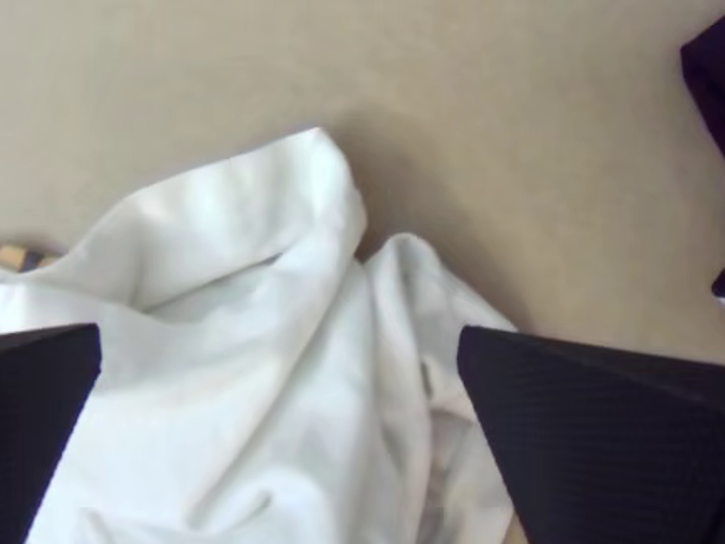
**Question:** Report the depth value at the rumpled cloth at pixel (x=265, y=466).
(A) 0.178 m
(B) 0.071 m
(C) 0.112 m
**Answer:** A

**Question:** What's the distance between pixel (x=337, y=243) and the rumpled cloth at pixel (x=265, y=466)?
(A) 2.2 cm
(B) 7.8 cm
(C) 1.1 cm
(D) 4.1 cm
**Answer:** B

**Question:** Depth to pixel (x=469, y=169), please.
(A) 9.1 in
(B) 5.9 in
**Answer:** A

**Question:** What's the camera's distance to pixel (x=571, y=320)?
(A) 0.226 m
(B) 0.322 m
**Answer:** A

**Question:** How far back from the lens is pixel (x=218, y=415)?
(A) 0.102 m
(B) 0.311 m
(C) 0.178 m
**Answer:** C

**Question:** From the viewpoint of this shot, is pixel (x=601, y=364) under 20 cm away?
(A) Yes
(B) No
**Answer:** A

